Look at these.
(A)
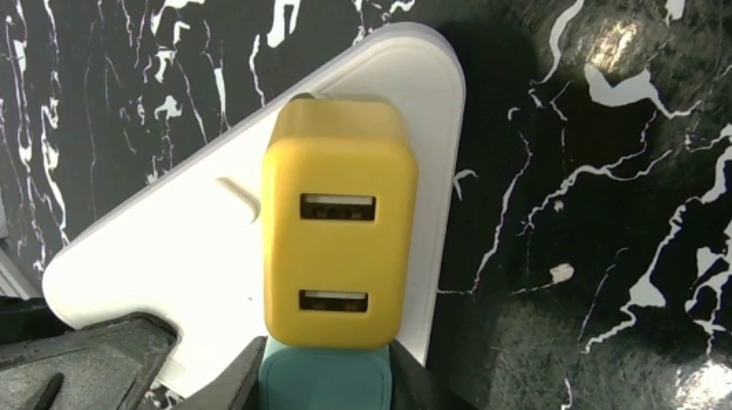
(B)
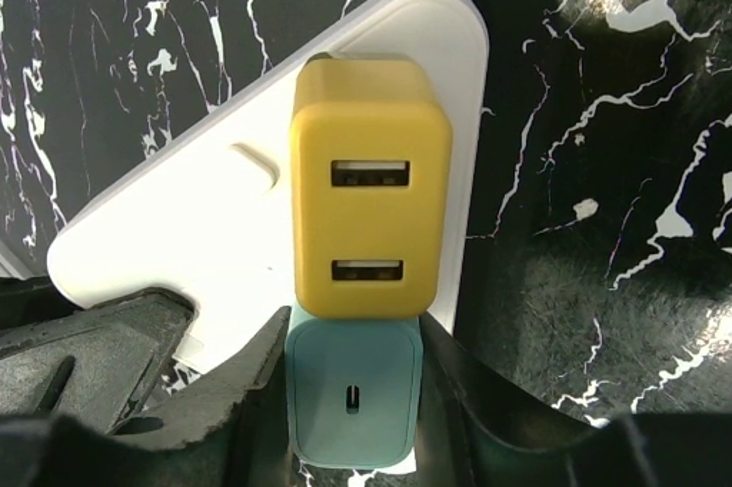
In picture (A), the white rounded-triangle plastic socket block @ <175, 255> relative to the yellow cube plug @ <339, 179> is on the left.
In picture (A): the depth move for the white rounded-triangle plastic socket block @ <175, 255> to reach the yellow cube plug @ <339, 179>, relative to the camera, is closer
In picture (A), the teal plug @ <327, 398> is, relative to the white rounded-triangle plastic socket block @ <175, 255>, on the right.
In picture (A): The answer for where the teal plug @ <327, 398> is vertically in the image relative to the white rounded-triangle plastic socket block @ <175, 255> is down.
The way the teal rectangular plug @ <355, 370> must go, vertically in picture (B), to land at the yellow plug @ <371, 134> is up.
